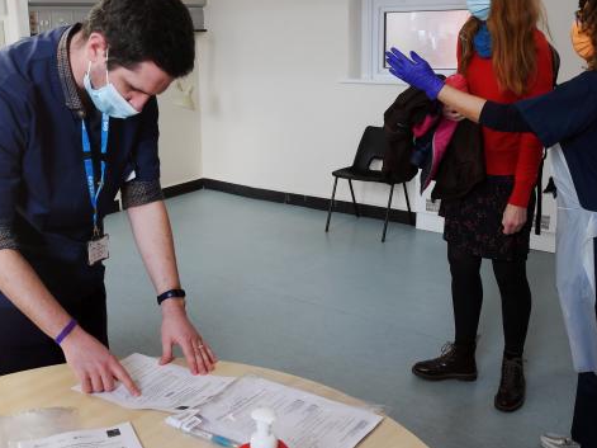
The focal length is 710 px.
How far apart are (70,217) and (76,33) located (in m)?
0.39

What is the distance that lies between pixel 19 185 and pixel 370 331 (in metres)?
2.17

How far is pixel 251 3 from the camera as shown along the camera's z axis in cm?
559

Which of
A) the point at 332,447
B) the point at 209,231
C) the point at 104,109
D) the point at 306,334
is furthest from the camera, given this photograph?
the point at 209,231

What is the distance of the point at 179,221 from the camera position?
5254 mm

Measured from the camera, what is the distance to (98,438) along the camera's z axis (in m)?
1.22

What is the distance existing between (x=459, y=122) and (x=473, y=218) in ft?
1.14

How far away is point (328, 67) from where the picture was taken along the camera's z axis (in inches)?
207

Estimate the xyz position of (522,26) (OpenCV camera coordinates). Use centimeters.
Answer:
(73, -64, 231)

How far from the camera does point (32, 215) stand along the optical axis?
4.94 feet

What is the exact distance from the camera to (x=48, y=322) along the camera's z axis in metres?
1.40

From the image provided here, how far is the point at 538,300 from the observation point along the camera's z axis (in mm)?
3709

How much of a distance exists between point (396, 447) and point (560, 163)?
1.11 metres

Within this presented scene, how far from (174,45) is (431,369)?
1973mm

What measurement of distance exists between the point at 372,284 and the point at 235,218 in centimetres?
171

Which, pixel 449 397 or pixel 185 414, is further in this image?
pixel 449 397

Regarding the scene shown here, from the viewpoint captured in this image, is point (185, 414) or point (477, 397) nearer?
point (185, 414)

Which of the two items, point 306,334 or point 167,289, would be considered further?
point 306,334

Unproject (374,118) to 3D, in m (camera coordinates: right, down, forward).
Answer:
(0.55, -0.75, 5.10)

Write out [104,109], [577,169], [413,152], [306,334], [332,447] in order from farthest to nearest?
[306,334]
[413,152]
[577,169]
[104,109]
[332,447]

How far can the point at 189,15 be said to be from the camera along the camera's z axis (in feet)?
4.32

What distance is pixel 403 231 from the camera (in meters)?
4.97

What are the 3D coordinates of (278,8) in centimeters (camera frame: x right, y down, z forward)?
(-15, -165, 543)
